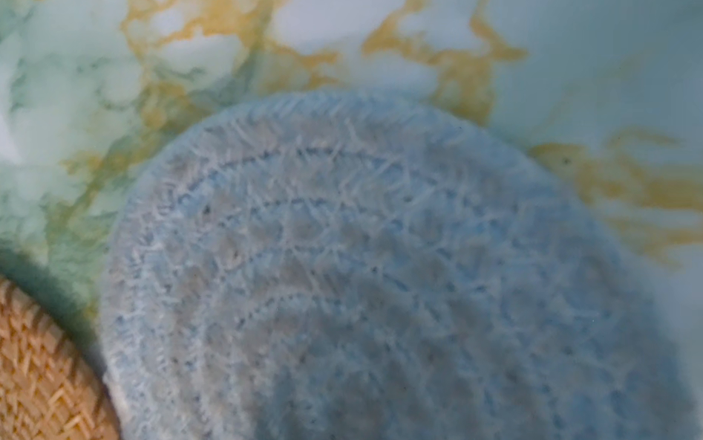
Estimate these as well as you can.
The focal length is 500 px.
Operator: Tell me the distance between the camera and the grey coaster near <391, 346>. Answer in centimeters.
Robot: 8.3 cm
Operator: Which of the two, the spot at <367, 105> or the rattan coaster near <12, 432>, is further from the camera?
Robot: The rattan coaster near <12, 432>
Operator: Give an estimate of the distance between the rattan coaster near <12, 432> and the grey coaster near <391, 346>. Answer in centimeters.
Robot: 11.2 cm
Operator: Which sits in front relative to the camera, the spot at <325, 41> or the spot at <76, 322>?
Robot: The spot at <325, 41>
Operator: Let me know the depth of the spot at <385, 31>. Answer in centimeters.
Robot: 7.6 cm
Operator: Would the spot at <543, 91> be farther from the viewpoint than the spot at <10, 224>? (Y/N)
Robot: N
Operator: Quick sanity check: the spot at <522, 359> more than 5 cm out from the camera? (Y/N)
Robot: Y
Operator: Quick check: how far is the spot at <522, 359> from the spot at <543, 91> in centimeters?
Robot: 3.5 cm
